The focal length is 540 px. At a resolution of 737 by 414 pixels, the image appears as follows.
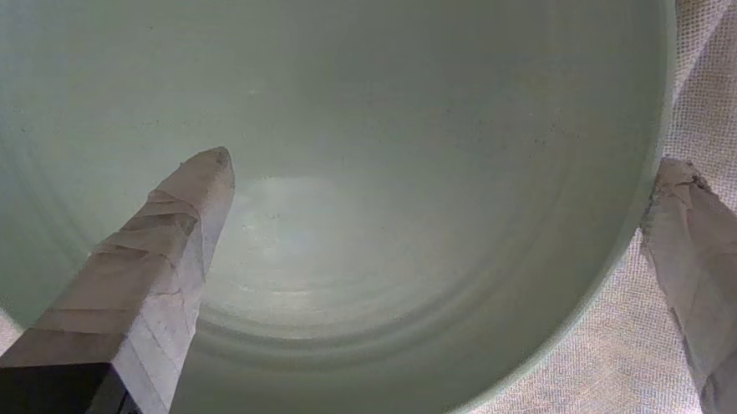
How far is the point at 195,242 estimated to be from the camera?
4.01 inches

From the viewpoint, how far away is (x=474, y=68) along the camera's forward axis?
0.442ft

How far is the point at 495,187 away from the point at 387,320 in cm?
4.6

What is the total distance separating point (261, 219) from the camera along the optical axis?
0.516ft

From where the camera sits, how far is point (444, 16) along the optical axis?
0.437 ft

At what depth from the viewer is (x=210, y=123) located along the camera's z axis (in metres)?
0.158

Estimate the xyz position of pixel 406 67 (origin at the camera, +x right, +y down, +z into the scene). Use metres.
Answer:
(0.010, -0.036, 0.140)

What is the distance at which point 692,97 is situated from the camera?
4.56 inches

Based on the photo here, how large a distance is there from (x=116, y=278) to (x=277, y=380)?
0.249 ft

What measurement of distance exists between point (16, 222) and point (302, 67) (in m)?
0.091

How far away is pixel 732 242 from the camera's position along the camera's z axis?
0.085m

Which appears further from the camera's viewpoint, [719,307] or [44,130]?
[44,130]

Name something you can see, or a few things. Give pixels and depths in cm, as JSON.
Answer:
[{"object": "plate", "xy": [353, 60], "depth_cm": 14.3}]

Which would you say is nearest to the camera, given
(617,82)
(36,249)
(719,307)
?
(719,307)

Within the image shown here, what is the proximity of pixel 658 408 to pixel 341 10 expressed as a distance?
0.140 metres

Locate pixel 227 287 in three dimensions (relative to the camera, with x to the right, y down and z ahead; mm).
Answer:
(-40, 23, 157)

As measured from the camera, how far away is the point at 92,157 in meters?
0.158

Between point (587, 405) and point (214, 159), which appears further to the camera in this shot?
point (587, 405)
